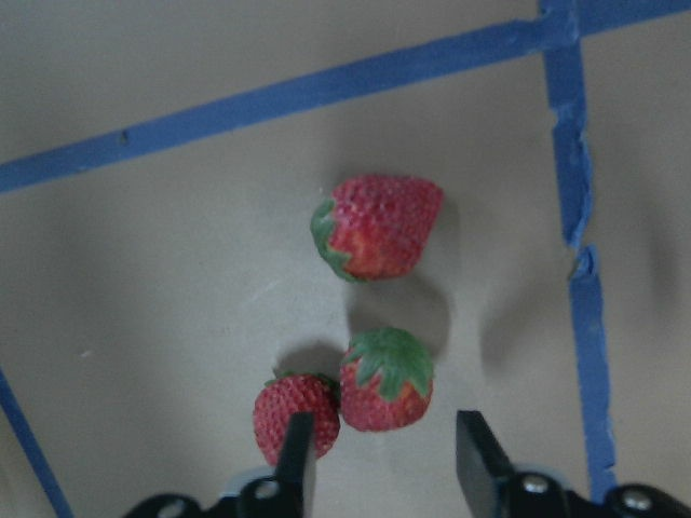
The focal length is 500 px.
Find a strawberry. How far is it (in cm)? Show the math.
Pixel: (370, 229)
Edge pixels: (311, 227), (431, 227)
Apparent span = 431 - 311 = 120 px
Actual span ≈ 3.5 cm
Distance from the camera = focal length × actual span / apparent span = 500 × 3.5 / 120 = 14.6 cm
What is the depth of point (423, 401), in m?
0.15
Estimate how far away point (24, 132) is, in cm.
17.2
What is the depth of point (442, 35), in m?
0.14
